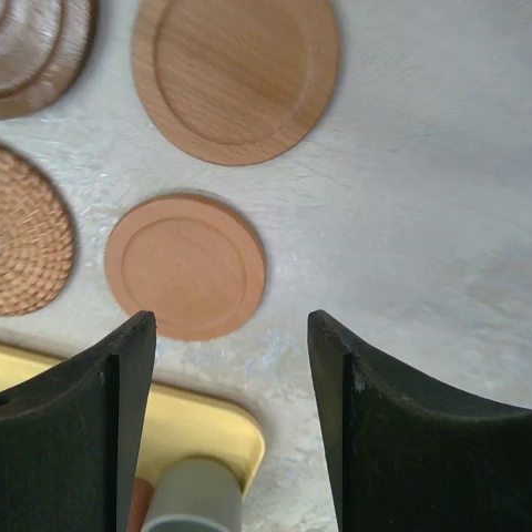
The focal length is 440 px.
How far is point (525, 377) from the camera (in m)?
0.265
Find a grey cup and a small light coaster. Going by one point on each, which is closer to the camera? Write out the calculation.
Grey cup: at (194, 493), depth ≈ 28.3 cm
Small light coaster: at (186, 264), depth ≈ 23.8 cm
Comparison: 23.8 < 28.3
Closer to the camera: small light coaster
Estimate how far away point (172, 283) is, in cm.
24.4
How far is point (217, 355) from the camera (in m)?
0.274
